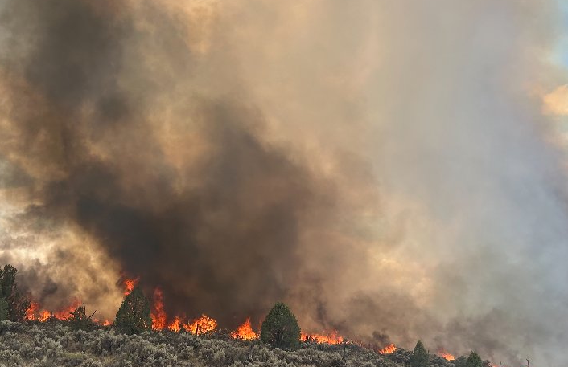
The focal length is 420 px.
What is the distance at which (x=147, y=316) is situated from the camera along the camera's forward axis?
57496 mm

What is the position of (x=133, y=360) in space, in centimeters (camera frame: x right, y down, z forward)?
(-1518, 1791, 4024)

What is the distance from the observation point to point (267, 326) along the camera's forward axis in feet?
199

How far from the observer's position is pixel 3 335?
4535 cm

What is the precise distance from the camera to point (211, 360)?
150ft

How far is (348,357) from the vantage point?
62.0m

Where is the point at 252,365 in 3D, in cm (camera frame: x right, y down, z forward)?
(-355, 1908, 4284)

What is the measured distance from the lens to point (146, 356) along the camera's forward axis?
41841mm

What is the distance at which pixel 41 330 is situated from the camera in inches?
2007

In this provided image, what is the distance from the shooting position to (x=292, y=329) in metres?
60.5

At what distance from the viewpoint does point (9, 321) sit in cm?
5132

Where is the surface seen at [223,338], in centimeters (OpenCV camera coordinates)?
(-1024, 2546, 6680)
